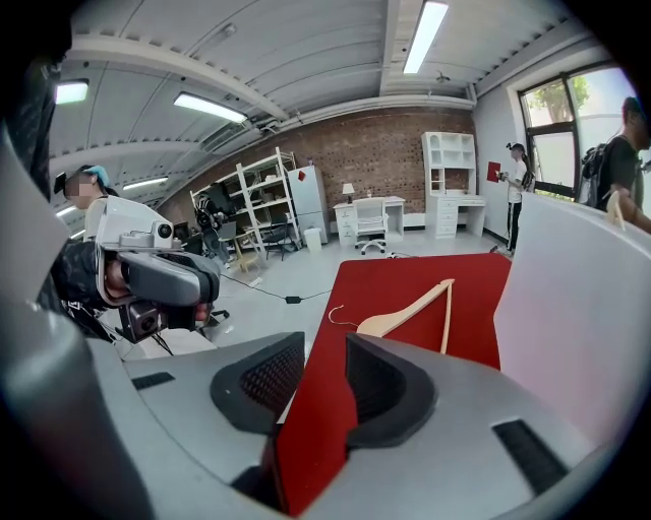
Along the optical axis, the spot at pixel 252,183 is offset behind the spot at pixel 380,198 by 4.6 feet.
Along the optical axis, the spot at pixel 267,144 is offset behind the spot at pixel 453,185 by 1.9 feet.
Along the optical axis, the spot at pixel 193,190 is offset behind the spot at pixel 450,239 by 5.5 feet.
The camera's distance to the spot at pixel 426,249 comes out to 7.9 feet.
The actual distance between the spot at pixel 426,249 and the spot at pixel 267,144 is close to 13.9 feet.
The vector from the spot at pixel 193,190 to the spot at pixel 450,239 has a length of 25.0 feet.
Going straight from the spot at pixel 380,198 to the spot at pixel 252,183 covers 10.7 feet.
